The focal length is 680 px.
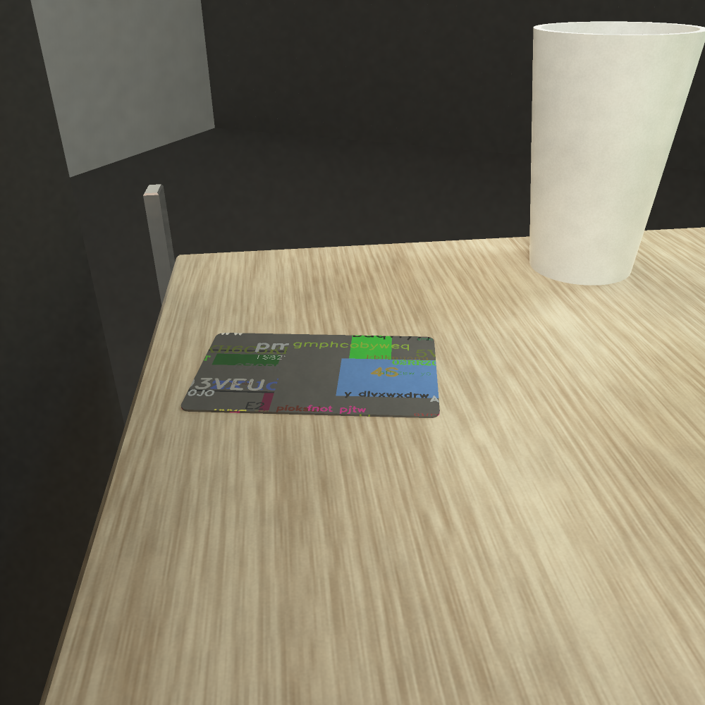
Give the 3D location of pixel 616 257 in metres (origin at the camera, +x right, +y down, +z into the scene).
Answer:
(0.117, -0.042, 0.301)

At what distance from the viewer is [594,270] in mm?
303

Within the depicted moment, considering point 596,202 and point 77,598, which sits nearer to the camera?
point 77,598

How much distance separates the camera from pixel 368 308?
0.290 m

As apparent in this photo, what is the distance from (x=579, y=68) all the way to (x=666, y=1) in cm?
331.4

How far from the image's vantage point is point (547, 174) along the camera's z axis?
0.293 metres

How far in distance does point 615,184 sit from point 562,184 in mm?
21

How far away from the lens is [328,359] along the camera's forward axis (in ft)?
0.825

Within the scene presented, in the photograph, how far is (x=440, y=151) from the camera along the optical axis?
141.59 inches

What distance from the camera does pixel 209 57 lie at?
4005mm

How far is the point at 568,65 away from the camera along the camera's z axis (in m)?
0.264

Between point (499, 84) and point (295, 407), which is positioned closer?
point (295, 407)

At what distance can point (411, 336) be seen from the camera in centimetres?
26.6

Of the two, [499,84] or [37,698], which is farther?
[499,84]

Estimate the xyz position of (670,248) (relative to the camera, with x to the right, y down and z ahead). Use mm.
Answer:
(162, -53, 346)

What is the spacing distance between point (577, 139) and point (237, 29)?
4.047m

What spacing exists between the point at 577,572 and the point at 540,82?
20.3cm
